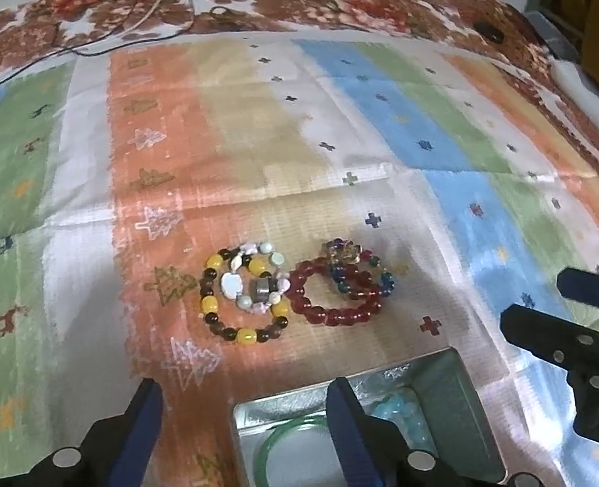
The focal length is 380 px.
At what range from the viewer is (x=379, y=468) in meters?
0.07

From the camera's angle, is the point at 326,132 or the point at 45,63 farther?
the point at 45,63

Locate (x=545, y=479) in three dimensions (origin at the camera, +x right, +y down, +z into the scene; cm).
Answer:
(20.5, 17.1, 20.9)

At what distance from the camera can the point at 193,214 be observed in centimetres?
32.7

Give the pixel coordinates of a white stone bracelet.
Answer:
[259, 274]

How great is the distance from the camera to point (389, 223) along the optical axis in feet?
1.17

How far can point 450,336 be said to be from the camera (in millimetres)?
284

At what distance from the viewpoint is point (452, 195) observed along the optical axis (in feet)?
1.32

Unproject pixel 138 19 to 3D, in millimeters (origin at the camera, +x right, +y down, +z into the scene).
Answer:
(-294, -458, 608)

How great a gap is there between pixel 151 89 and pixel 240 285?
328 millimetres

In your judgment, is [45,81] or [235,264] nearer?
[235,264]

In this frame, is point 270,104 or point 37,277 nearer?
point 37,277

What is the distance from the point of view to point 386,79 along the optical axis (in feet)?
1.89

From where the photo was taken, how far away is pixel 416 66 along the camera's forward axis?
65.0 centimetres

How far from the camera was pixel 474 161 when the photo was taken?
46.7cm

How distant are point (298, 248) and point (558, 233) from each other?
14.30 inches

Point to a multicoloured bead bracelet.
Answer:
[359,276]

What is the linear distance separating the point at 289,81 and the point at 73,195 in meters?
0.33

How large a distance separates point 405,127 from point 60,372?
1.566 ft
